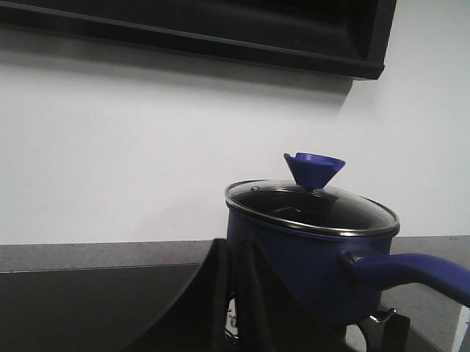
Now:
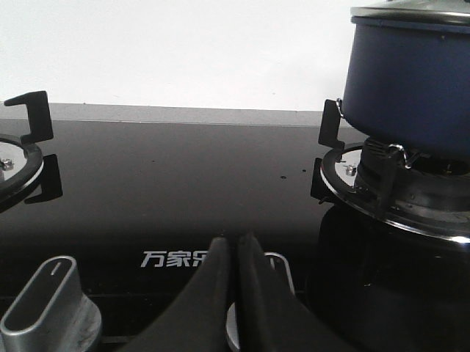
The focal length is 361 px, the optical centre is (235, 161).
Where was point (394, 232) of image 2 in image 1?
out of view
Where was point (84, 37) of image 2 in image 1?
out of view
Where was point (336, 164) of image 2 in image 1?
hidden
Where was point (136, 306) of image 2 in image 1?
out of view
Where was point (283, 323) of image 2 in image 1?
on the gripper
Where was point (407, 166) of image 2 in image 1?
hidden
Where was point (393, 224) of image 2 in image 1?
out of view
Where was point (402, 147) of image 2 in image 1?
hidden
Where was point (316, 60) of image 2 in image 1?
[212, 196]
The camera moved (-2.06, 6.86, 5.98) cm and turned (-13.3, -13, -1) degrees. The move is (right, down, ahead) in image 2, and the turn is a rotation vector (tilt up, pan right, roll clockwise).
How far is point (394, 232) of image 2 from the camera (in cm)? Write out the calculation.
In image 1: out of view, so can't triangulate
Estimated depth ≈ 26.8 cm
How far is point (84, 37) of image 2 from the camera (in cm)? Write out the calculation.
In image 1: out of view, so can't triangulate
Estimated depth ≈ 49.8 cm
